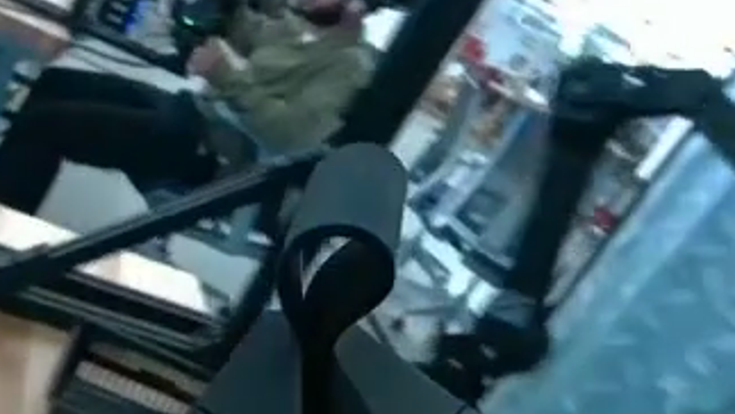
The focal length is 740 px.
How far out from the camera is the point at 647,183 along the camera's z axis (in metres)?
2.42

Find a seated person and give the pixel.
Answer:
(299, 44)

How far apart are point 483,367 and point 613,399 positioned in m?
1.50

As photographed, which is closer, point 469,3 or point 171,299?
point 469,3

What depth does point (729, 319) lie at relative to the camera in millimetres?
1992

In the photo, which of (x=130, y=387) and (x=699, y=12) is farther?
(x=699, y=12)

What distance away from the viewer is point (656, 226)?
223.1 centimetres

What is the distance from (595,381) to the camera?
2157mm

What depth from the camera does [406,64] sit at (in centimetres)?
60.1

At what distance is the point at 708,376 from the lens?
1996 millimetres

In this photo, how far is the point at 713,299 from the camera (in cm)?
202.1

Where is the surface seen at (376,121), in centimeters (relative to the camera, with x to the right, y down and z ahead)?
(0.4, -6.9, 61.3)

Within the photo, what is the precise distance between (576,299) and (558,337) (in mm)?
148

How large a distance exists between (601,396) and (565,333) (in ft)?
0.73

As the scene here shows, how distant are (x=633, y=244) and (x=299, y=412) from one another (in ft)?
7.70

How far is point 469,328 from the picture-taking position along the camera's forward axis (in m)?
0.78

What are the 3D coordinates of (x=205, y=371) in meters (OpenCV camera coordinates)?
(-0.140, 0.142, 0.619)

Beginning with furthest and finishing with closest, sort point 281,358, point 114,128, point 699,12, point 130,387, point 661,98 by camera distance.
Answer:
point 699,12
point 114,128
point 661,98
point 130,387
point 281,358
